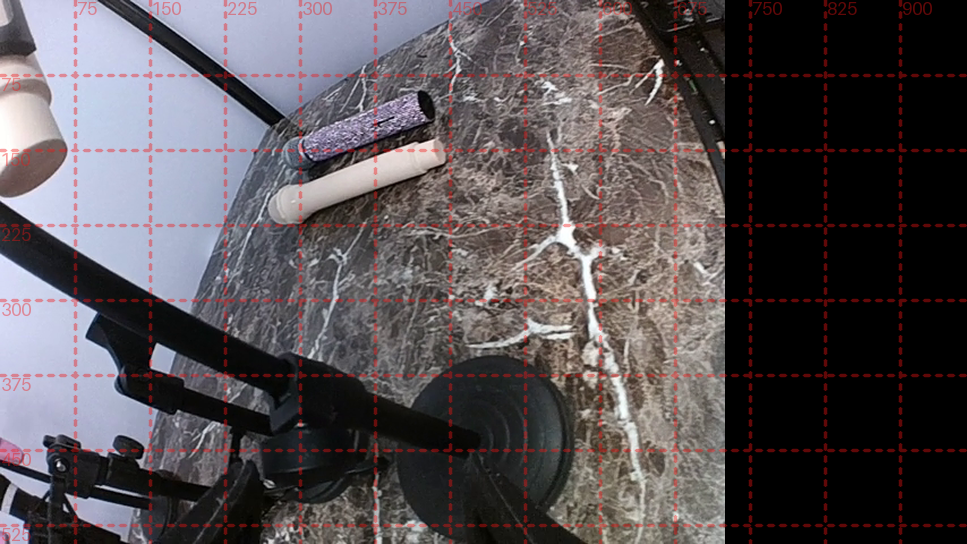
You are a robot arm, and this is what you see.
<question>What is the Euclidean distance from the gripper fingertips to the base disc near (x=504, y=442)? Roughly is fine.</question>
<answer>About 128 millimetres.</answer>
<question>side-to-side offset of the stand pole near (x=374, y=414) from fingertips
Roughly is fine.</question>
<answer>Right: 5 millimetres.</answer>
